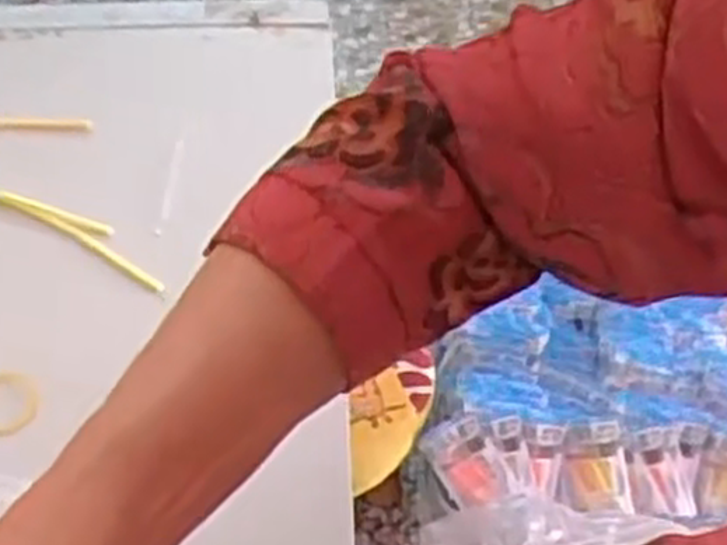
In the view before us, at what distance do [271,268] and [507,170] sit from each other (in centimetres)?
8.0

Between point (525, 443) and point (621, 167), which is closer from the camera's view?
point (621, 167)

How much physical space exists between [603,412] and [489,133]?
2.815 feet

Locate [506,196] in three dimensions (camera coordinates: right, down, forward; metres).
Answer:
(0.043, -0.023, 0.341)

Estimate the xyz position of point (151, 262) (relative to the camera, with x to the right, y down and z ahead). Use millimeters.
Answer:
(-115, -6, 574)

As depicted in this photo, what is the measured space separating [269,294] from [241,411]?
1.39 inches

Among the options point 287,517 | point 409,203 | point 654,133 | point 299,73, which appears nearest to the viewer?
point 654,133

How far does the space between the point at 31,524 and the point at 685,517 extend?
0.95 meters

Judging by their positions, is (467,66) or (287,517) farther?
(287,517)

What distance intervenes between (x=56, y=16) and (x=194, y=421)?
19.71 inches

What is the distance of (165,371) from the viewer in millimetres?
284

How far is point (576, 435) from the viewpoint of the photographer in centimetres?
111.4

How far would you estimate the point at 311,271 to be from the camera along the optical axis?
1.056 feet

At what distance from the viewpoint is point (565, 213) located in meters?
0.34

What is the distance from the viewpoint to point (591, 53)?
1.036ft

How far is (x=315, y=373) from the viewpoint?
1.106 feet

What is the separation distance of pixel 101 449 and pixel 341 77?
1580mm

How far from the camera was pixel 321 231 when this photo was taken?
0.33m

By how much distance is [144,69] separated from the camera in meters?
0.70

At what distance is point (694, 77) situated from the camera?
290mm

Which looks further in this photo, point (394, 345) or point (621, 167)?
point (394, 345)

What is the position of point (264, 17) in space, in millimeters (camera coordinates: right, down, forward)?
(-67, -169, 717)

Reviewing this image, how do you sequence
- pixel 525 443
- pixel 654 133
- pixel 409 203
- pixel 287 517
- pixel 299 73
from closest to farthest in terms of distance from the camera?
pixel 654 133 → pixel 409 203 → pixel 287 517 → pixel 299 73 → pixel 525 443
